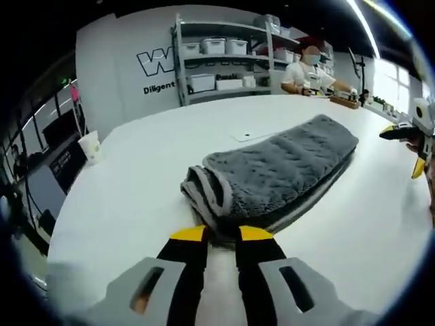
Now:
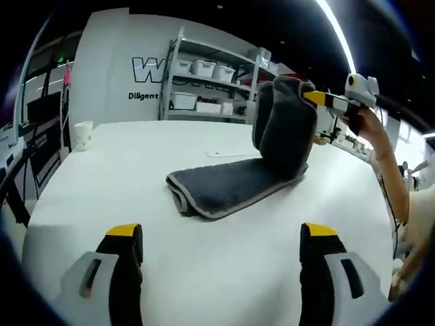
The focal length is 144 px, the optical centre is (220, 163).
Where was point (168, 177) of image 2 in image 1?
[182, 189]
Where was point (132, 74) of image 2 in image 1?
[141, 70]
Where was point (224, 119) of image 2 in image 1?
[249, 93]
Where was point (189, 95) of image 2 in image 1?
[206, 75]
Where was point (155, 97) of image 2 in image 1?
[172, 85]
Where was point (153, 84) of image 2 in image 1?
[166, 73]
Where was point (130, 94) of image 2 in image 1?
[145, 89]
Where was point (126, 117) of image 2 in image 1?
[147, 112]
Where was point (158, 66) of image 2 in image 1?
[166, 55]
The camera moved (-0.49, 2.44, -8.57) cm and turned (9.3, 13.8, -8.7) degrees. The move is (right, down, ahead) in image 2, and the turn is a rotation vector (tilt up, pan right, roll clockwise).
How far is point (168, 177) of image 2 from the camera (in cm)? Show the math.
Same point in image 1: (182, 189)
Lens distortion: small
Corrected for the turn = (182, 189) rotated by (-9.3, -13.8, 8.7) degrees = (133, 208)
Disparity in x = 133 - 168 = -35 px
Pixels from centre = 133 - 220 = -87 px
Depth = (focal length * move right - pixels from centre * move ahead) / disparity = (144 * (-0.49) - (-87) * (-8.57)) / (-35) = (-70.56 - 745.59) / (-35) = -816.15 / (-35) = 23.3 cm
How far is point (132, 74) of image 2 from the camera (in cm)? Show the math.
Same point in image 1: (141, 70)
Lens distortion: too large to triangulate
Depth by eye ~ 168.3 cm
